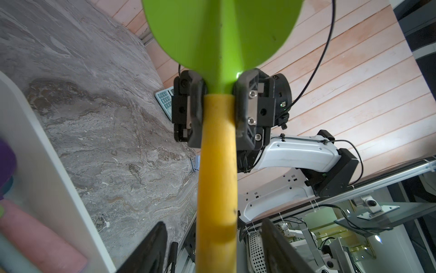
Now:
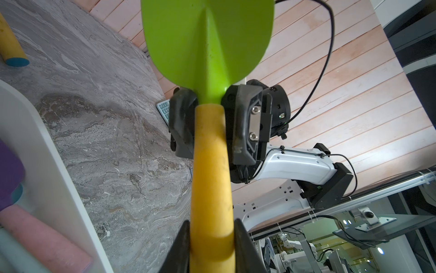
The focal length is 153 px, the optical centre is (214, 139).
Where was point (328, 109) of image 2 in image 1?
[332, 96]
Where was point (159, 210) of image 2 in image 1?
[160, 201]
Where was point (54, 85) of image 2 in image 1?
[44, 69]
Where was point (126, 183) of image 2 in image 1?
[125, 173]
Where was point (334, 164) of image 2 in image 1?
[338, 150]
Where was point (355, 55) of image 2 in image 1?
[362, 38]
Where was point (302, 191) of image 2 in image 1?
[306, 179]
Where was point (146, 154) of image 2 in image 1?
[145, 144]
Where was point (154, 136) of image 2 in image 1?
[153, 126]
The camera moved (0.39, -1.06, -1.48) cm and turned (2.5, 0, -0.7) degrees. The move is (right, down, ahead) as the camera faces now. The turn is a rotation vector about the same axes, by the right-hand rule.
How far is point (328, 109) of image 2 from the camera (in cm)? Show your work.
In image 1: (332, 96)
Lens distortion: small
Without the rotation = (332, 96) rotated by (-2.5, 0, 0.7) degrees = (331, 105)
Disparity in y = 105 - 109 = -4 px, too small to triangulate
Estimated depth ≈ 65.4 cm
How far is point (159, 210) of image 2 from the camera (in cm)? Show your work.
In image 1: (160, 201)
Lens distortion: small, but non-square pixels can throw off triangulation
Estimated depth ≈ 38.9 cm
